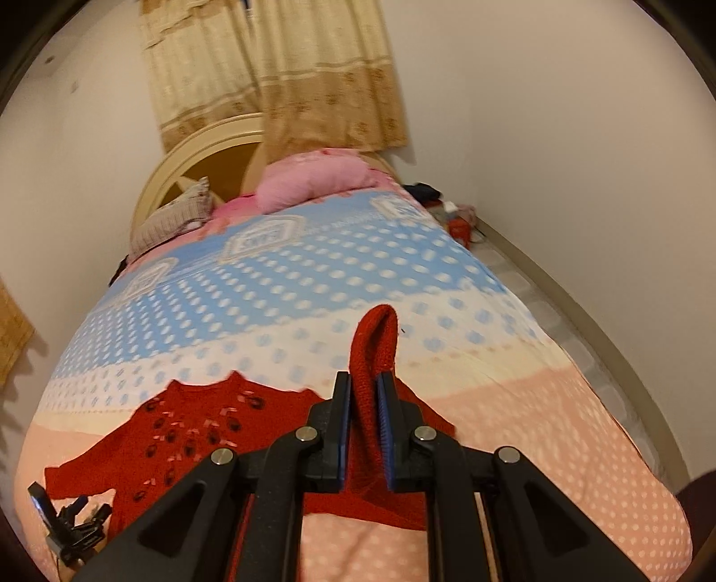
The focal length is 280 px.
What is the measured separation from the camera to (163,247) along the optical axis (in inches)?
46.78

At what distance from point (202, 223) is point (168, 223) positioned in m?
0.235

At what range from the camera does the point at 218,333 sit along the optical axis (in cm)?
54.1

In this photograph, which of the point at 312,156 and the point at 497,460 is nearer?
the point at 497,460

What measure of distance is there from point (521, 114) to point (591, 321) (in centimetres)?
107.7

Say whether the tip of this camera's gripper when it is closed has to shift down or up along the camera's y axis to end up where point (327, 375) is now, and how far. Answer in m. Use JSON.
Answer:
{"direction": "down", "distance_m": 0.063}

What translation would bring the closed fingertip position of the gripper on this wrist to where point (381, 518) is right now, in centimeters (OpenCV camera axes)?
(2.1, 18.7, 10.5)

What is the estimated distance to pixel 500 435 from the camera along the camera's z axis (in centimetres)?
29.2

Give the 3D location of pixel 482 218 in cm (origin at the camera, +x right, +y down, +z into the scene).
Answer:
(86.1, -64.9, 176.5)

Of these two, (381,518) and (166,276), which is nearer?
(381,518)

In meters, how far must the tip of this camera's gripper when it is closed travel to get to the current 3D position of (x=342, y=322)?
0.372

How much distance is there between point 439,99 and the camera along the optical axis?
130.8 centimetres

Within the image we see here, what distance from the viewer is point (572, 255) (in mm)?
1024

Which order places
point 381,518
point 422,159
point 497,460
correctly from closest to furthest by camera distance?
point 497,460
point 381,518
point 422,159

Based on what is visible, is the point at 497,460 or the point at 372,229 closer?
the point at 497,460

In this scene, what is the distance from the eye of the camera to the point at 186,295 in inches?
27.85

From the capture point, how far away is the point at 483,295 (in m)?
0.506

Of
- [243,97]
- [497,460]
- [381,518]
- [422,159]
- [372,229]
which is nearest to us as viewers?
[497,460]

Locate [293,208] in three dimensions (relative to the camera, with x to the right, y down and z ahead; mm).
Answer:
(-287, -426, 1094)

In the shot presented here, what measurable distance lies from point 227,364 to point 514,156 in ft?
5.239

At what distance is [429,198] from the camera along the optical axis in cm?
142.2

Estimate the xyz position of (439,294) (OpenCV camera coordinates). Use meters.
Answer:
(0.152, -0.029, 0.522)

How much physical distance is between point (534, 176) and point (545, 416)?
1306 millimetres

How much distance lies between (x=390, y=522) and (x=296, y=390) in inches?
9.28

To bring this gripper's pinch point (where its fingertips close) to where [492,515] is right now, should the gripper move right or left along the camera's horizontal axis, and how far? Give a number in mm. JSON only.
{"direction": "right", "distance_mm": 37}

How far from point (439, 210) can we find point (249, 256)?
1.105 meters

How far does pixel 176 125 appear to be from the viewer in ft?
3.661
